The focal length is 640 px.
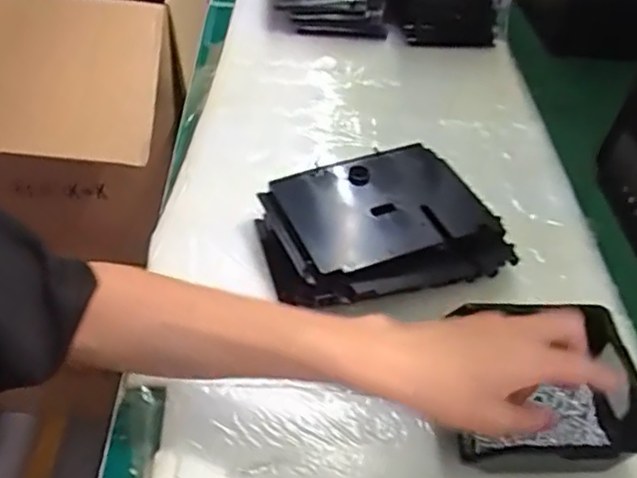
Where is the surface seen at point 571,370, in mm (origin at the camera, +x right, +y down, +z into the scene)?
(148, 77, 373)

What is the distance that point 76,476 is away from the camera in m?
1.131

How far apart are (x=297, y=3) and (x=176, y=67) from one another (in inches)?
8.64

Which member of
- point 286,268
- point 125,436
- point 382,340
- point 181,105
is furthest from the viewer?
point 181,105

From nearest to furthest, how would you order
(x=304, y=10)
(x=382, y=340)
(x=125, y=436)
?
(x=382, y=340)
(x=125, y=436)
(x=304, y=10)

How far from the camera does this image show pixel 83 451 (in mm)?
1152

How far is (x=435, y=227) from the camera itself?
556 millimetres

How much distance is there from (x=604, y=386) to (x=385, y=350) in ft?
0.445

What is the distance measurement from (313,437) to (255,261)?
0.188 meters

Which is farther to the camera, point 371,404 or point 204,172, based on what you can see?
point 204,172

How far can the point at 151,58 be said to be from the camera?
27.31 inches

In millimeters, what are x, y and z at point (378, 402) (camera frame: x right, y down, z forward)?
(45, 124, 486)

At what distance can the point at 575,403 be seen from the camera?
19.18 inches

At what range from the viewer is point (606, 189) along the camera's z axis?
0.671 m

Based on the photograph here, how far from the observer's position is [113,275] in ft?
1.343

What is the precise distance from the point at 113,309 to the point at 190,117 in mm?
379

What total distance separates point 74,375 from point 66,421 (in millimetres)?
84

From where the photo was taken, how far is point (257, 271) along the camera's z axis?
0.592 metres

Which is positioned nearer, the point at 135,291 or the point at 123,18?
the point at 135,291

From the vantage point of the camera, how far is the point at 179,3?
852 mm

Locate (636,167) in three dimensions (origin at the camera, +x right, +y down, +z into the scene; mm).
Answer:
(321, -72, 646)

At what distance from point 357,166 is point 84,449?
2.777 ft

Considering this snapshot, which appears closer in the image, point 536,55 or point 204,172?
point 204,172
